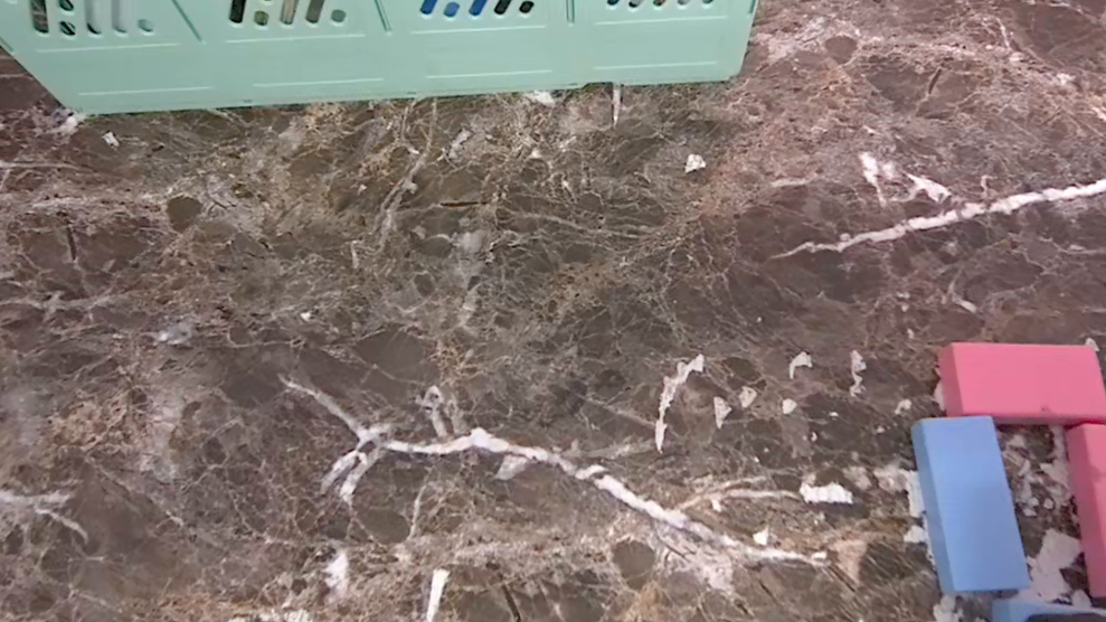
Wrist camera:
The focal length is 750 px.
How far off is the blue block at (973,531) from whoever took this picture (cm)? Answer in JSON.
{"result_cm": 28.2}

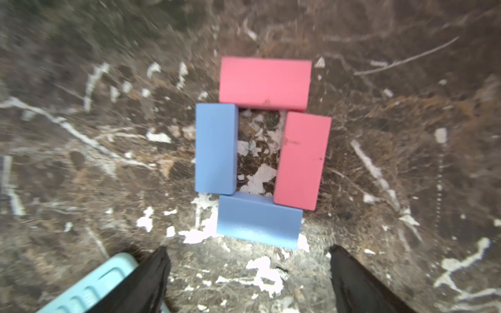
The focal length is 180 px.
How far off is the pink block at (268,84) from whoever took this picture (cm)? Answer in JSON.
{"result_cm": 11.7}

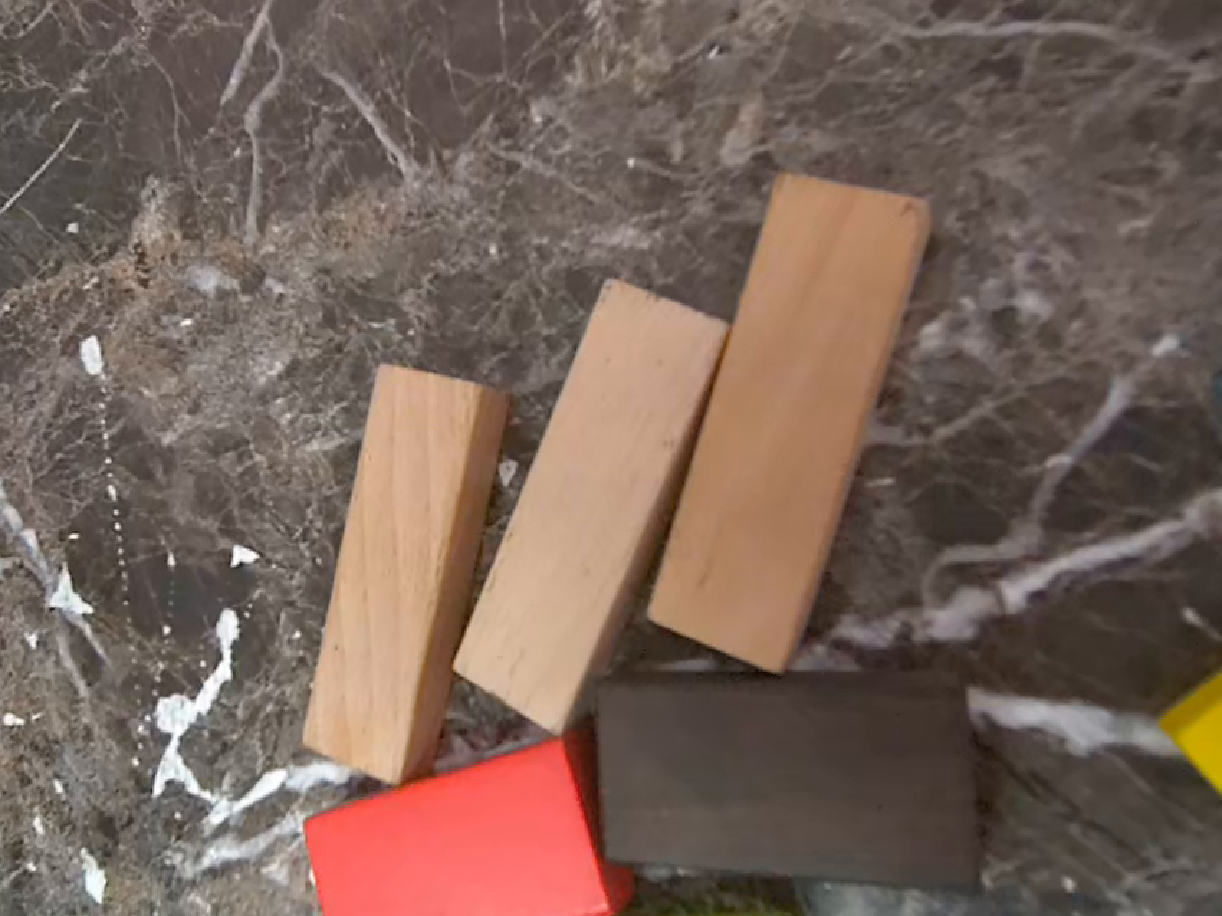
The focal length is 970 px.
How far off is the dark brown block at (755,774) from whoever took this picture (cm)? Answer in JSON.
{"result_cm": 16.0}

